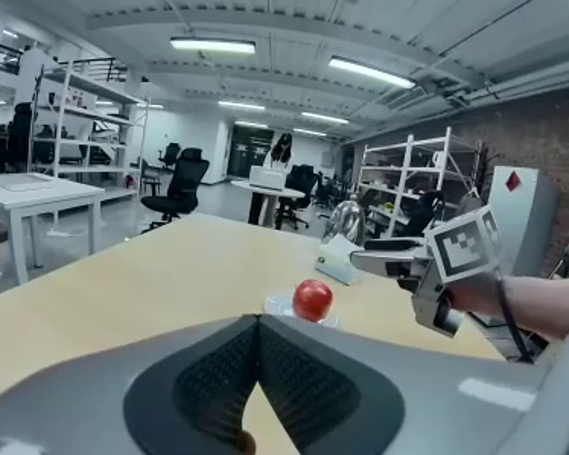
distance from the apple at <312, 299> to the point at <184, 98>	5.79 m
the point at <376, 120> z distance from camera	4.89 m
farther from lens, the point at <50, 146> or the apple at <312, 299>	the point at <50, 146>
Euclidean the point at <187, 203>–the point at <239, 61>	2.85 m
the point at <50, 146> ↔ the point at <187, 256> distance	3.30 m
